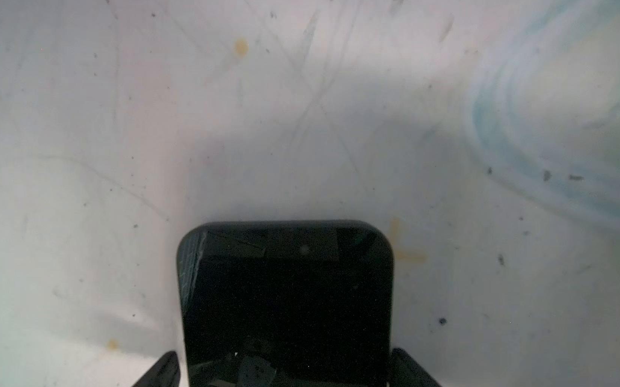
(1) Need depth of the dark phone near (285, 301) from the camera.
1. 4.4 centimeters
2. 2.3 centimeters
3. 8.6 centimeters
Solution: 3.
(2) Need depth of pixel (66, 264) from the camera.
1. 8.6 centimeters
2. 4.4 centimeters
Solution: 1.
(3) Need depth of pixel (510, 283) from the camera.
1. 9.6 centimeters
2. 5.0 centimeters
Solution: 1.
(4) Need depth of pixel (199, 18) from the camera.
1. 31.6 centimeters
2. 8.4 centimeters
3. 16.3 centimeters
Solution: 2.
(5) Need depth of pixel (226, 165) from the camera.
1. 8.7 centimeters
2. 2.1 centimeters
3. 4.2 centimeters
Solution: 1.
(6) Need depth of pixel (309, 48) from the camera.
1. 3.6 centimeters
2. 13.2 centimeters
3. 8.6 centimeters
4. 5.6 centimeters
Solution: 3.
